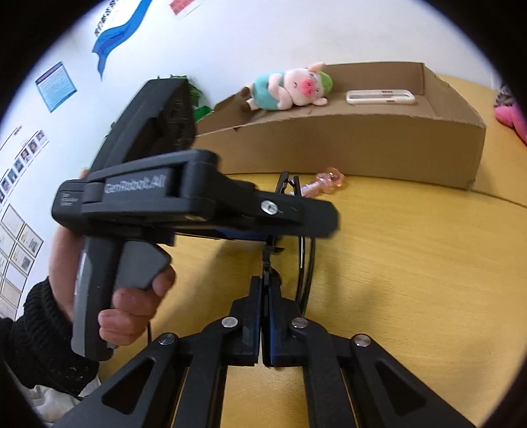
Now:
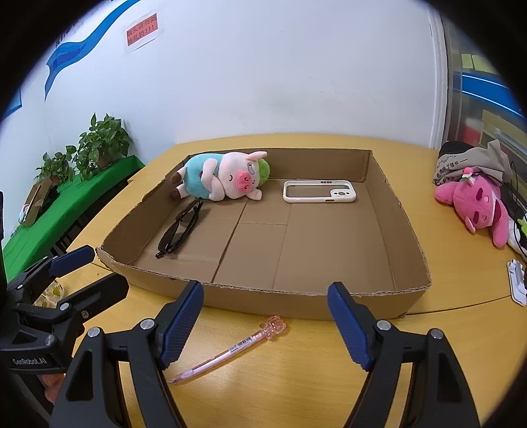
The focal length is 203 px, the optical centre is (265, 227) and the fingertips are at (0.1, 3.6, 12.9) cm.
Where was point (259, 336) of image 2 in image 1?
[315, 185]
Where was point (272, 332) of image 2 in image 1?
[330, 181]
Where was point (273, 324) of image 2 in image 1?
[331, 173]
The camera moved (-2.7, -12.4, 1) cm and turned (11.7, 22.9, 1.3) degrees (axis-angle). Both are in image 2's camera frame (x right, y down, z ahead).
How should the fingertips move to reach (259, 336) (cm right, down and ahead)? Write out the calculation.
Match in image 1: (315, 185)
Lens distortion: too large to triangulate
Depth by eye ~ 20.7 cm
Right of the camera ~ -0.7 cm
Down from the camera ~ 12.4 cm
Offset = (right, down, depth) - fingertips = (-0.7, 12.4, 20.7) - (0.1, 3.6, 12.9) = (-0.8, 8.8, 7.8) cm
Between the fingers? no
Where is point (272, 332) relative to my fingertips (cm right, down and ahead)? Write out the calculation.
Match in image 1: (330, 181)
Lens distortion: too large to triangulate
Depth by eye ~ 20.8 cm
Right of the camera ~ 0.9 cm
Down from the camera ~ 11.9 cm
Offset = (right, down, depth) - fingertips = (0.9, 11.9, 20.8) - (0.1, 3.6, 12.9) = (0.8, 8.3, 7.9) cm
Between the fingers? no
